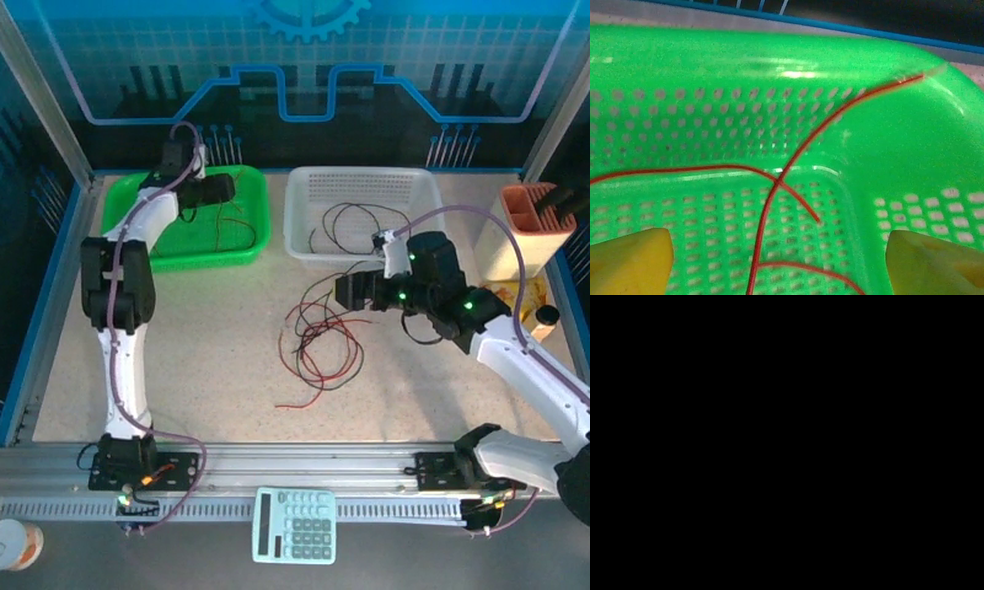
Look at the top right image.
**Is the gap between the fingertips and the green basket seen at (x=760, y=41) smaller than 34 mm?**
Nope

